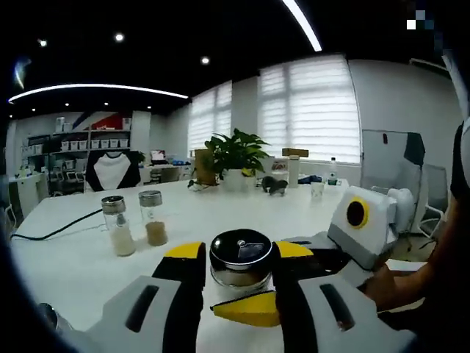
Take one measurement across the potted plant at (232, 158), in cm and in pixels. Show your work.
Physical size ≈ 33.4 cm
Edges: (215, 173), (259, 136)
Apparent size = √((259 - 215)² + (173 - 136)²) = 57 px
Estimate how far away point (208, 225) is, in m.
0.44
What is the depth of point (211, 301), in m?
0.17
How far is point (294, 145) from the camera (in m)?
2.28
